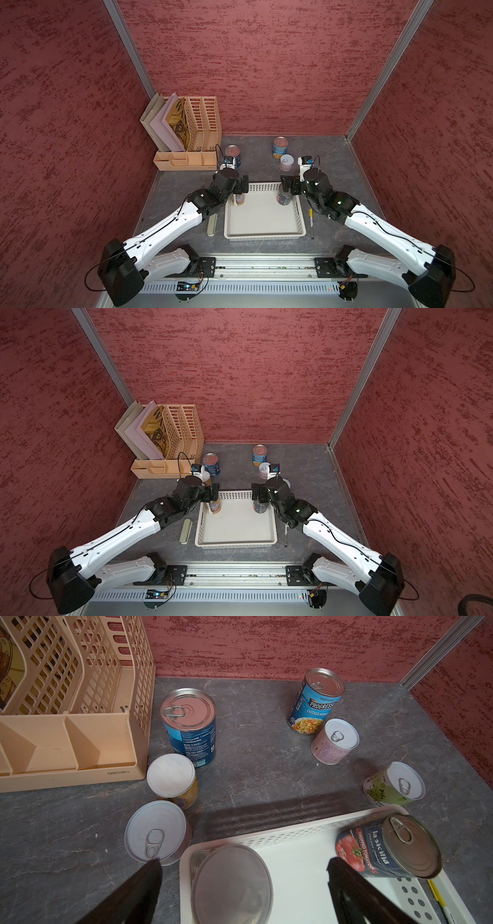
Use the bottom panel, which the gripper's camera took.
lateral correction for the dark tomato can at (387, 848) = right
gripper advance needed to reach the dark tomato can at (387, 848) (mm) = 86
